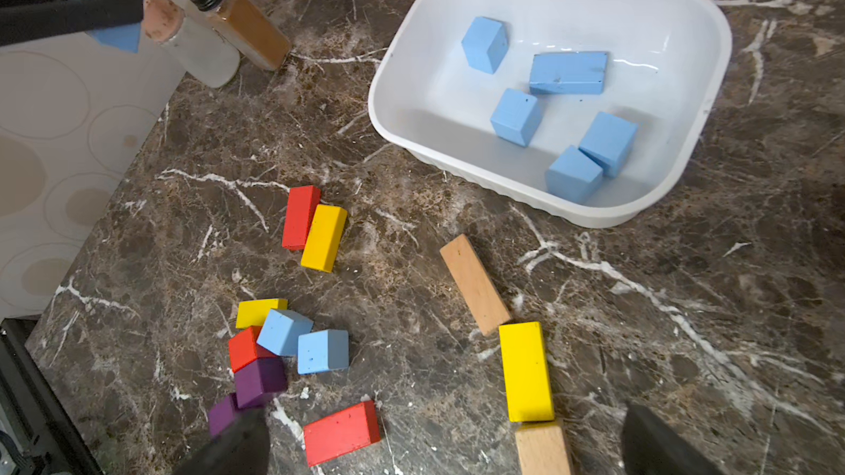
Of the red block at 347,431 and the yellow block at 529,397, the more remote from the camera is the red block.
